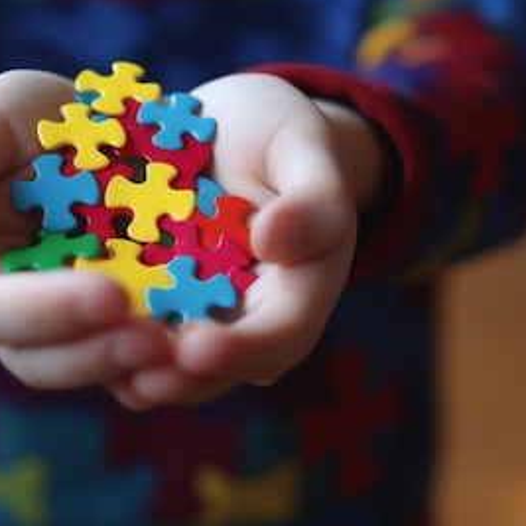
**Question:** Please compute the straight-line distance between the yellow puzzle piece at x=129, y=272 and the jigsaw puzzle piece at x=196, y=249.
A) 2.4 cm
B) 3.4 cm
C) 4.9 cm
D) 7.1 cm
**Answer:** A

**Question:** Tell me the distance from the camera to the yellow puzzle piece at x=129, y=272.
A) 59.5 cm
B) 41.2 cm
**Answer:** A

**Question:** At what distance from the camera does the blue puzzle piece at x=190, y=294 appear?
A) 108.7 cm
B) 32.4 cm
C) 59.3 cm
D) 199.1 cm
**Answer:** C

**Question:** Compute the depth of the green puzzle piece at x=52, y=253 in camera coordinates.
A) 29.2 cm
B) 6.8 cm
C) 14.1 cm
D) 60.5 cm
**Answer:** D

**Question:** Give me the depth of the jigsaw puzzle piece at x=196, y=249.
A) 41.8 cm
B) 87.2 cm
C) 60.4 cm
D) 28.9 cm
**Answer:** C

